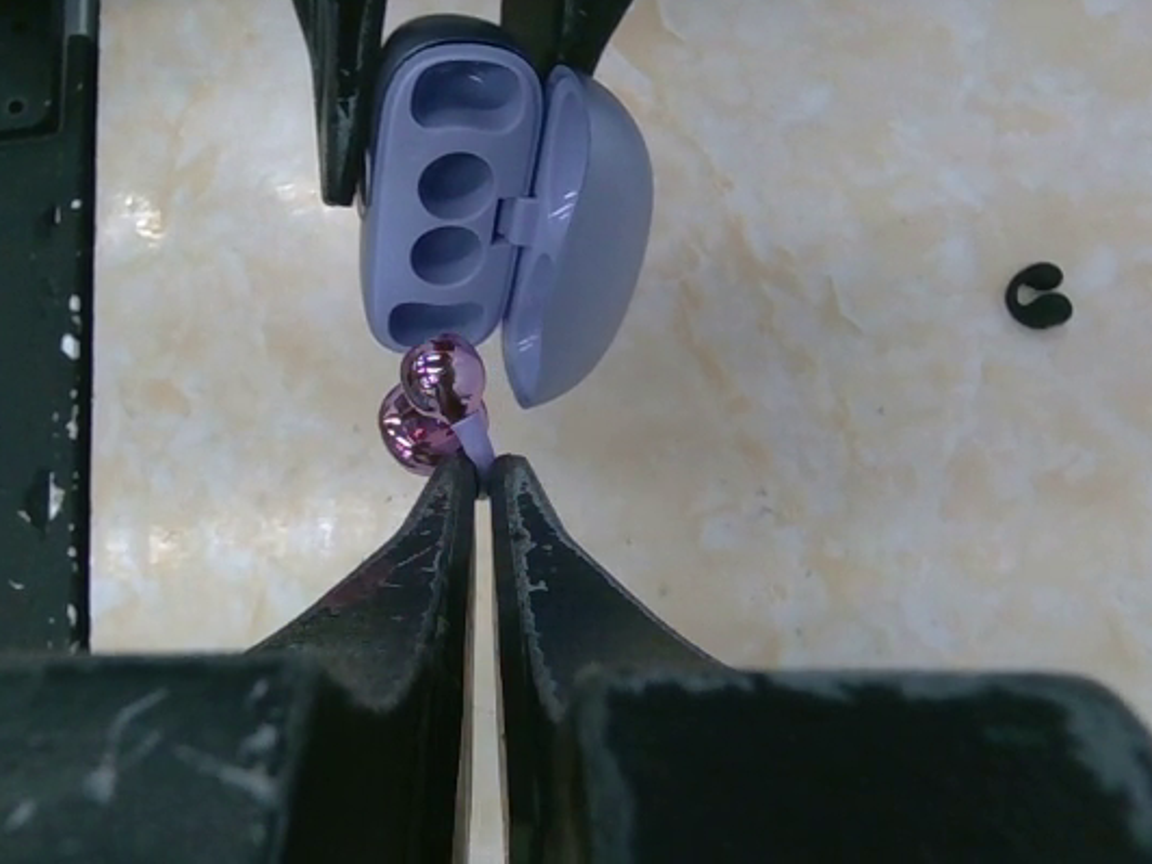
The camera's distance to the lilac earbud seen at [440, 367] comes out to 137 millimeters.
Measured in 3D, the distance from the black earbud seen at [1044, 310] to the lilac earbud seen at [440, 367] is 321 millimeters.
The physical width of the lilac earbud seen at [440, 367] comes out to 12 millimeters.
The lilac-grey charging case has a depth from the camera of 159 millimeters.
